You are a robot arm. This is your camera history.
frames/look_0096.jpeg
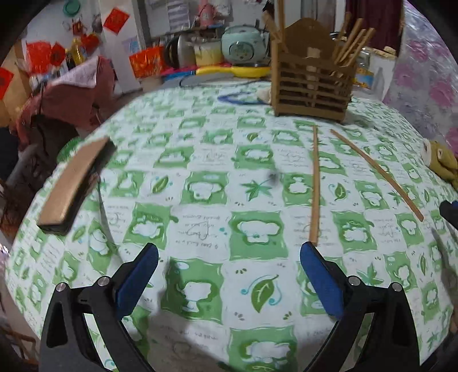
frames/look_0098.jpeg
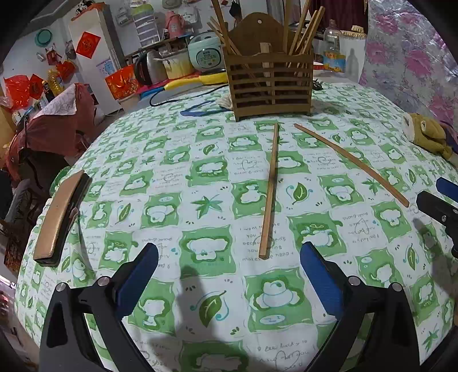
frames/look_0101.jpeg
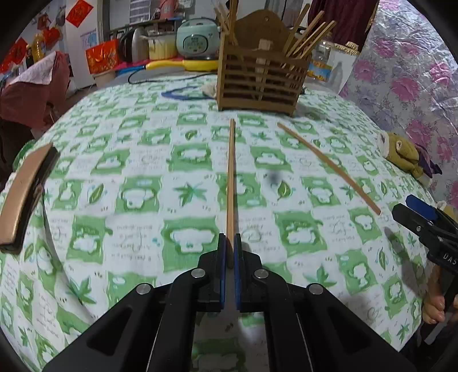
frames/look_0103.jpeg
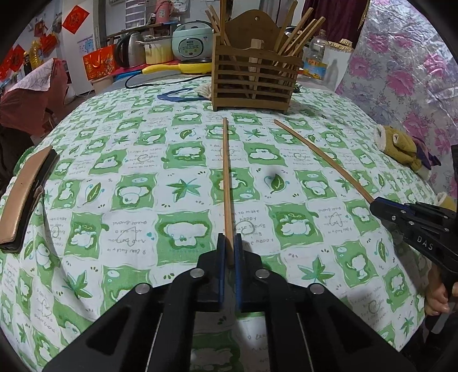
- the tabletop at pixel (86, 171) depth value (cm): 16
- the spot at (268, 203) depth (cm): 16
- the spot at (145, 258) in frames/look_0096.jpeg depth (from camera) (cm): 9
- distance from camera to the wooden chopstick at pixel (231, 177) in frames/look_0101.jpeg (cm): 17
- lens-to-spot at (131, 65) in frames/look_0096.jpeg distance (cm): 133
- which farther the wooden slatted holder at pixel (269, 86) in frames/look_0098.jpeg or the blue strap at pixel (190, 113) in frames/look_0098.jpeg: blue strap
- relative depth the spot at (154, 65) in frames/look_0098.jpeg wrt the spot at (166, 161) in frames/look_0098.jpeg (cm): 48
